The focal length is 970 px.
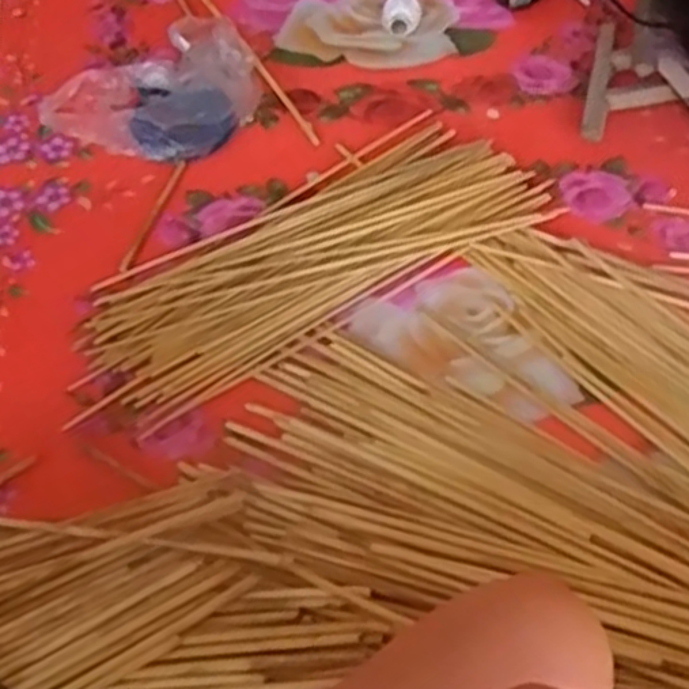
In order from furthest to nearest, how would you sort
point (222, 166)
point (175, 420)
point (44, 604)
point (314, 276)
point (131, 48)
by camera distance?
point (131, 48) → point (222, 166) → point (314, 276) → point (175, 420) → point (44, 604)

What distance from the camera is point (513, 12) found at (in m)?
1.660

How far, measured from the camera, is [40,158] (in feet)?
4.571

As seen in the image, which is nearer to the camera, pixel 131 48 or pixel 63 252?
pixel 63 252

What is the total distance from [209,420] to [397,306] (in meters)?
0.281

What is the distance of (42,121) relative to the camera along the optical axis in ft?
4.481

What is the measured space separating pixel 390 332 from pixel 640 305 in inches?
12.77

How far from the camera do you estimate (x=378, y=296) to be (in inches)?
48.20

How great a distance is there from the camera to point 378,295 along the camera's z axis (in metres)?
1.225

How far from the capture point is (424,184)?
134.6 cm

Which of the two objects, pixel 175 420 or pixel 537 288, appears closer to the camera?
pixel 175 420

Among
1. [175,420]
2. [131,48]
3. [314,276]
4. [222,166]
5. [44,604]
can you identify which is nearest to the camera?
[44,604]

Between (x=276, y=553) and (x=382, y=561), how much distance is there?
0.108 meters

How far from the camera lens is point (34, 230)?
1308 mm

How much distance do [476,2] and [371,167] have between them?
19.27 inches

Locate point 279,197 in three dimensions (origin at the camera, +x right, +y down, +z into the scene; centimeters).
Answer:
(-9.0, -20.3, 133.4)

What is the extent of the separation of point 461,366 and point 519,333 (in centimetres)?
9.3

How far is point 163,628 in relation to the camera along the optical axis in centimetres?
95.2

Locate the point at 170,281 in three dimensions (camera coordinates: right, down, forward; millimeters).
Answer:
(-220, -79, 1226)

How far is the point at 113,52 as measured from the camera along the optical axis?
154.5 centimetres

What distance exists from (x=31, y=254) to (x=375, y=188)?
18.62 inches

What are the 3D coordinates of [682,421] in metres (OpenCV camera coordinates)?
(0.389, 0.089, 1.127)
